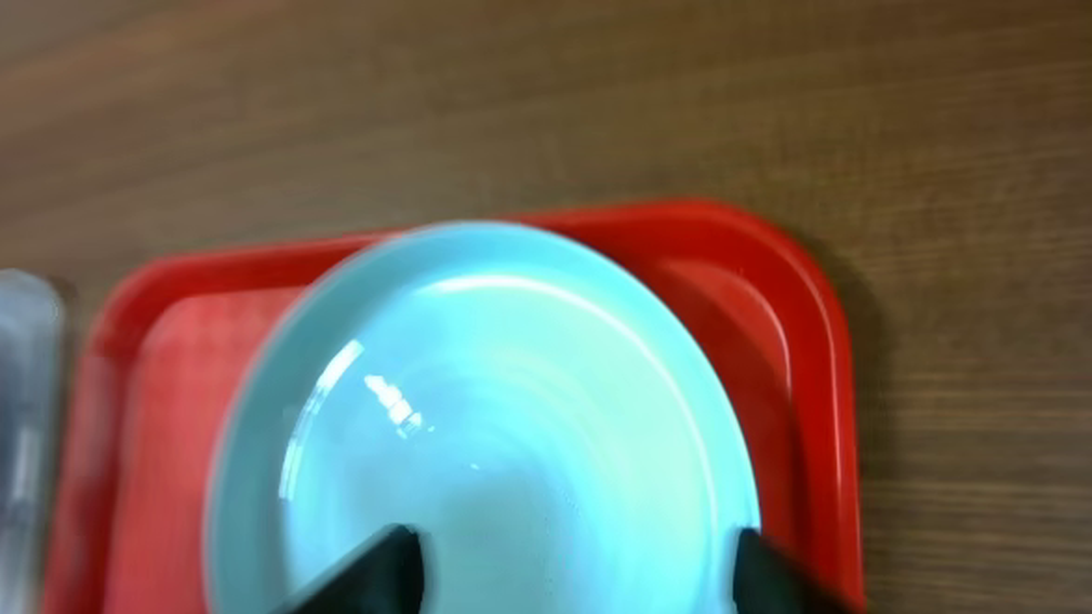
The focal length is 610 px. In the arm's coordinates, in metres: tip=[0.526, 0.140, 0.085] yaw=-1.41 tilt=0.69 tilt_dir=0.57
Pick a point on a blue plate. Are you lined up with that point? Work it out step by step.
Blue plate: at (482, 402)
Going straight down, the gripper lands at: (666, 510)
Offset right in the picture ≈ -0.062 m
Offset up in the picture ≈ 0.031 m
Picture right, in the arm's axes = (cos(yaw), sin(yaw)) = (cos(-1.41), sin(-1.41)) = (0.160, -0.987)
Picture up, in the arm's axes = (-sin(yaw), cos(yaw)) = (0.987, 0.160)
Move = offset right × picture right + offset up × picture up = -0.062 × (0.160, -0.987) + 0.031 × (0.987, 0.160) = (0.021, 0.066) m
Target = tip + move = (0.526, 0.140) + (0.021, 0.066) = (0.547, 0.206) m
Length of the move = √(0.021² + 0.066²) = 0.069 m
Lined up (within 0.02 m)? 0.069 ≥ 0.02, so no
